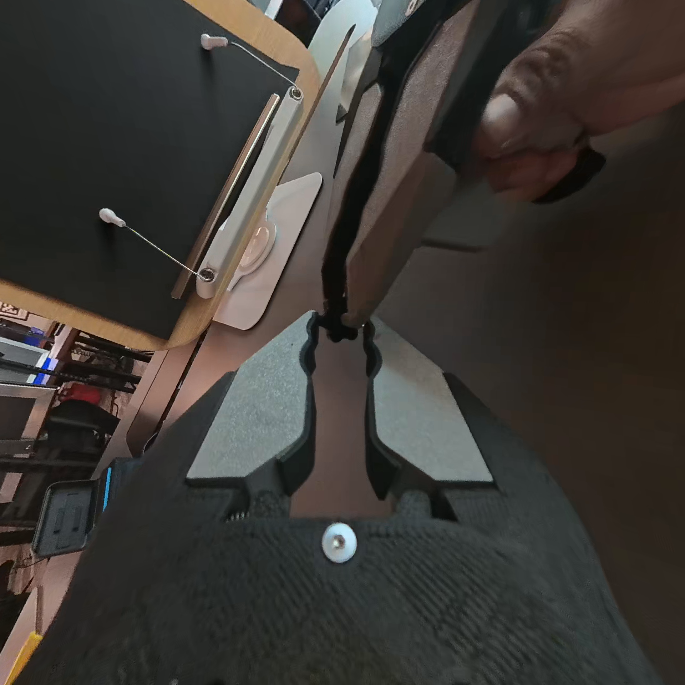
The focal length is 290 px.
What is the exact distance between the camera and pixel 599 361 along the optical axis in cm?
13.5

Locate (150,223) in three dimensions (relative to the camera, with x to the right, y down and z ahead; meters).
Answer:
(-0.160, -0.099, 0.240)

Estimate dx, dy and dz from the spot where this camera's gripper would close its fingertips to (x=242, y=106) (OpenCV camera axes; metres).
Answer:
(-0.093, -0.206, 0.115)

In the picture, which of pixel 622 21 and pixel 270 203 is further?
pixel 270 203

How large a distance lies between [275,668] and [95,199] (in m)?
0.311

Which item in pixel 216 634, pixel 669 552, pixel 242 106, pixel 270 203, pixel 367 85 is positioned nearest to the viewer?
pixel 216 634

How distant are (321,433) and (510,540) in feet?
0.588

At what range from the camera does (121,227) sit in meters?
0.233

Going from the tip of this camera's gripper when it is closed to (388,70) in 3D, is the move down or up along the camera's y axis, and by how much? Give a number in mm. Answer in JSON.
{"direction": "up", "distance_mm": 99}

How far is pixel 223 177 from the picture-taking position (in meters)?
0.259

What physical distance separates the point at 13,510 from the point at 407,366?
2.332m

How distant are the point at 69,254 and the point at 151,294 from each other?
0.205ft

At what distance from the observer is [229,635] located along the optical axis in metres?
0.040

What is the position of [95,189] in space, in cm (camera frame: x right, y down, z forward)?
(-19.8, -12.3, 23.0)

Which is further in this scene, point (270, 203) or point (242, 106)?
point (270, 203)

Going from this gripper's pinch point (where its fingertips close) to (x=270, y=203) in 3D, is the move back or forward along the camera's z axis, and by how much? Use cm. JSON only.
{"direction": "forward", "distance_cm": 28.2}

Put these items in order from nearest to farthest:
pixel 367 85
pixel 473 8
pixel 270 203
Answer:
pixel 473 8
pixel 367 85
pixel 270 203

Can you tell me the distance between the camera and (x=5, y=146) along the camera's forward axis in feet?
0.708

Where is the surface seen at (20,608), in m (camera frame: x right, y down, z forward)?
(-1.759, 1.454, 1.569)

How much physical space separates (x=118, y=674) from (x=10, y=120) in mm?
356

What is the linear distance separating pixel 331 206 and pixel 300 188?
29.7 cm

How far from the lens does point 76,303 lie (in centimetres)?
22.3

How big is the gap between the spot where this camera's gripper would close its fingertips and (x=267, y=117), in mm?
236

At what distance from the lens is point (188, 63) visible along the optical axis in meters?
0.256

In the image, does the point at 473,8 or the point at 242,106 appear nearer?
the point at 473,8

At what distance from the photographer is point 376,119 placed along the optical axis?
11.7 centimetres

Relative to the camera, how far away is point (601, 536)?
0.378ft
